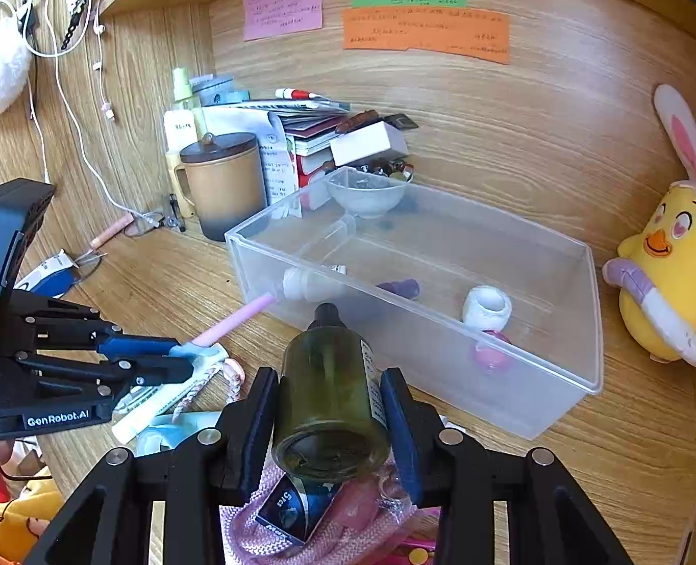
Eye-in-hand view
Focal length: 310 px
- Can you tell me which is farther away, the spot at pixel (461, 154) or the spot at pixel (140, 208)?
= spot at pixel (140, 208)
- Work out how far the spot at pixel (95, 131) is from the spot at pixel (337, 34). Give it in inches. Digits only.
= 14.1
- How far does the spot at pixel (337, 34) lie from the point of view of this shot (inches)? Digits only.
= 12.7
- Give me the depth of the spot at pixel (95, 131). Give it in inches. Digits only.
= 11.7
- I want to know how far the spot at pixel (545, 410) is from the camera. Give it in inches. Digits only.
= 5.6
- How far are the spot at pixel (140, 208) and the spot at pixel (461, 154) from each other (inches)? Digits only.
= 18.8
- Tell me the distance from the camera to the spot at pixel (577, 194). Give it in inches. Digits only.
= 11.4
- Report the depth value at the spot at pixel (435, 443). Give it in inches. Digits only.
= 2.8
